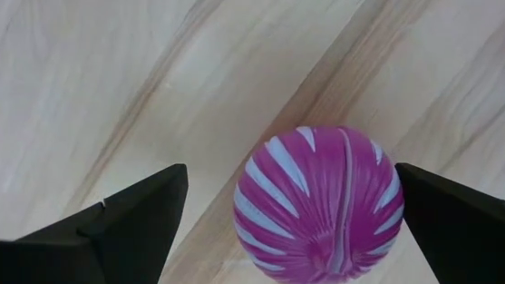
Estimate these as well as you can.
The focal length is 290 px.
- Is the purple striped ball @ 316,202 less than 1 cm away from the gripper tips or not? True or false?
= false
